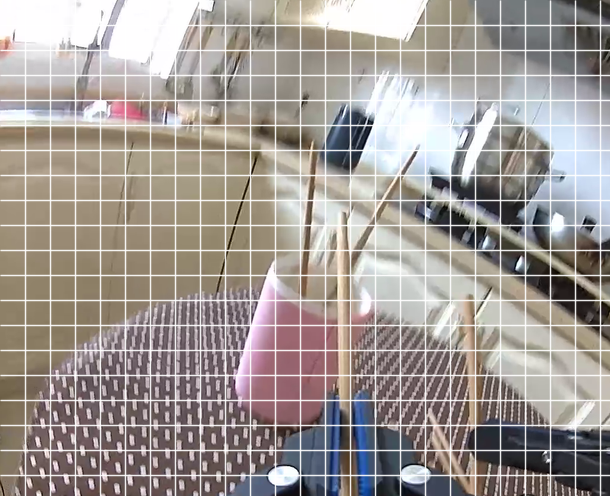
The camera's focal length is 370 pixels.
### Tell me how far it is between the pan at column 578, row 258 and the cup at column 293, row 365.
approx. 811 mm

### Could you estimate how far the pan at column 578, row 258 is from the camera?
approx. 711 mm

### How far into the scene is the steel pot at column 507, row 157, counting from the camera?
approx. 869 mm

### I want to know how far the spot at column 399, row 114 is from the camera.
approx. 1435 mm

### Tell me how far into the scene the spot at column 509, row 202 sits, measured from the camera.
approx. 901 mm

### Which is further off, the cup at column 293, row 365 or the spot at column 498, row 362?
the spot at column 498, row 362

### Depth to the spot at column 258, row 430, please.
approx. 245 mm

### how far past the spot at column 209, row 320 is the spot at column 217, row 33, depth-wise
approx. 981 mm

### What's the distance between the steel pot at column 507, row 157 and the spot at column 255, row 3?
approx. 1240 mm

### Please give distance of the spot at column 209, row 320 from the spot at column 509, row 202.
approx. 876 mm

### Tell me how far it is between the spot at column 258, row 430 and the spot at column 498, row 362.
approx. 665 mm

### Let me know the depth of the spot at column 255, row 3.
approx. 1358 mm

